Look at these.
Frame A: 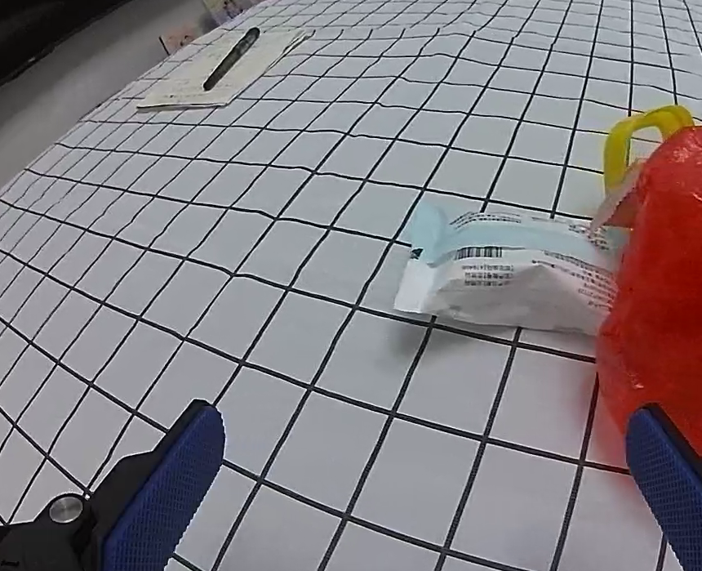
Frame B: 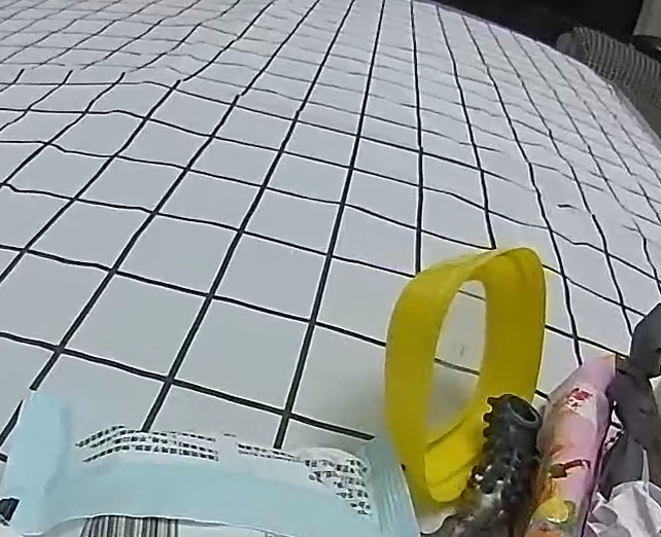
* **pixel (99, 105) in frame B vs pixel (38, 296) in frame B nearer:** pixel (38, 296) in frame B
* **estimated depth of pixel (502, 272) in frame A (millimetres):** 193
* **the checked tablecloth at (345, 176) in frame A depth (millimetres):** 319
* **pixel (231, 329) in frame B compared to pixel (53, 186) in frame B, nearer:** pixel (231, 329) in frame B
